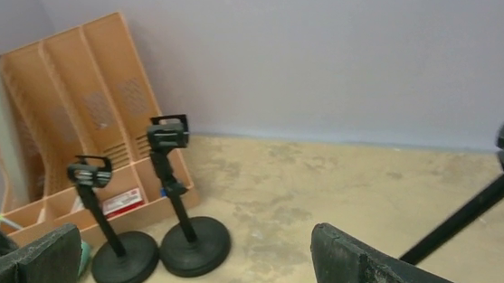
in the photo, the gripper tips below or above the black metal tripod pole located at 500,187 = below
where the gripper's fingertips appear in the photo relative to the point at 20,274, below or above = above
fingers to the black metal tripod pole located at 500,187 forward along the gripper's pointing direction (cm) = 7.8
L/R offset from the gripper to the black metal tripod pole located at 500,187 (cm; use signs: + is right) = +19.6
